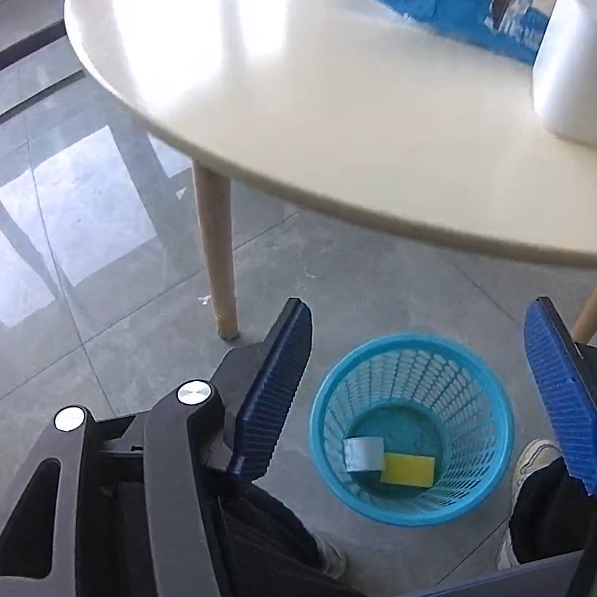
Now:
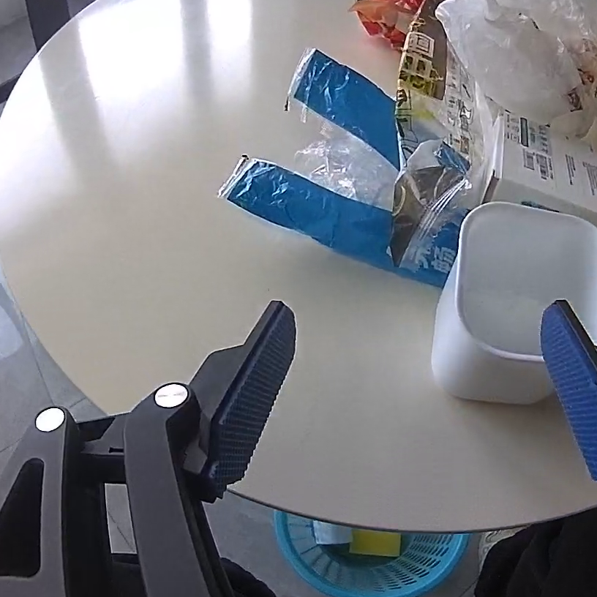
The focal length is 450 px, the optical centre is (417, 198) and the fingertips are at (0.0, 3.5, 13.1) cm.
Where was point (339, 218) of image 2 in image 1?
out of view
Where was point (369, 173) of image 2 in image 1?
out of view
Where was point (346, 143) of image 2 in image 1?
out of view
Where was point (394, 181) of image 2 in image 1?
out of view
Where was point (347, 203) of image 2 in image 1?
out of view
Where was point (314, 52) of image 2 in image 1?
out of view
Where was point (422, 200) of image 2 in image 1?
out of view
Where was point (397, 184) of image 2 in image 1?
out of view
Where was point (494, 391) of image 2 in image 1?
[594, 124]
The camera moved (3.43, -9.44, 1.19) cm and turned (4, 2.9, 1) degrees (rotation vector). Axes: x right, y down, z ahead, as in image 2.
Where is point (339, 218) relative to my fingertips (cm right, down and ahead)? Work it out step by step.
Match in image 1: out of view, so can't triangulate
Depth by eye ~ 19.7 cm
Right of the camera = (x - centre x) * depth / focal length = (339 - 417) * 19.7 / 450 = -3.4 cm
Down from the camera = (y - centre y) * depth / focal length = (218 - 198) * 19.7 / 450 = 0.9 cm
From the fingertips = (right, down, depth) - fingertips = (-3.4, 0.9, 19.7) - (0.0, 3.5, 13.1) = (-3.4, -2.6, 6.6) cm
Would the fingertips close on that exact spot? no
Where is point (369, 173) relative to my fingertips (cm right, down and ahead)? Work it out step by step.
Match in image 1: out of view, so can't triangulate
Depth by eye ~ 20.4 cm
Right of the camera = (x - centre x) * depth / focal length = (369 - 417) * 20.4 / 450 = -2.2 cm
Down from the camera = (y - centre y) * depth / focal length = (173 - 198) * 20.4 / 450 = -1.1 cm
From the fingertips = (right, down, depth) - fingertips = (-2.2, -1.1, 20.4) - (0.0, 3.5, 13.1) = (-2.2, -4.6, 7.3) cm
Would the fingertips close on that exact spot? no
